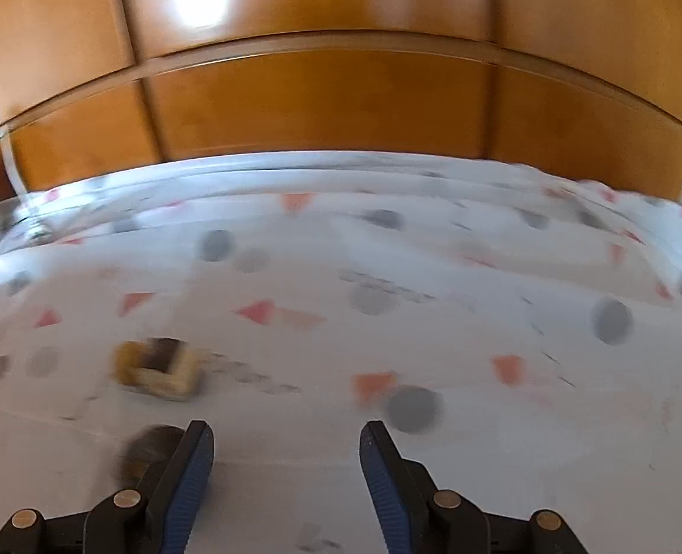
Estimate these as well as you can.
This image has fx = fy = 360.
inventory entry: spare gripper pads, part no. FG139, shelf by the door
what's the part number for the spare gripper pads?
FG139
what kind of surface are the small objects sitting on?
a white patterned cloth or sheet
What's the camera's distance to the point at pixel <150, 448> in cm? No need to be exact.
13cm.
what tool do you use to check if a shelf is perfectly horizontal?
a spirit level
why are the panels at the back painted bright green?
they aren't green, they're a shiny orange-brown.
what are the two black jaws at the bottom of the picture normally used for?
gripping and picking things up
